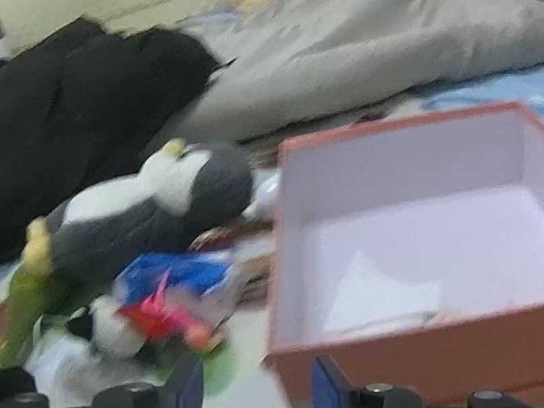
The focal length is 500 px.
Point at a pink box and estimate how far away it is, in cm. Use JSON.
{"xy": [468, 212], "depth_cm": 57.4}
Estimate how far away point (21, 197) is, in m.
0.740
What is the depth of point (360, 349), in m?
0.314
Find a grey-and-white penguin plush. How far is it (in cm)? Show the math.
Pixel: (185, 191)
Opposite edges: (39, 273), (246, 156)
Span in the image = √((246 - 39)² + (273 - 156)²) = 238 px
Actual span ≈ 31.2 cm
Distance = focal length × actual span / span in the image = 500 × 31.2 / 238 = 65.5 cm
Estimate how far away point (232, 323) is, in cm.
53.6
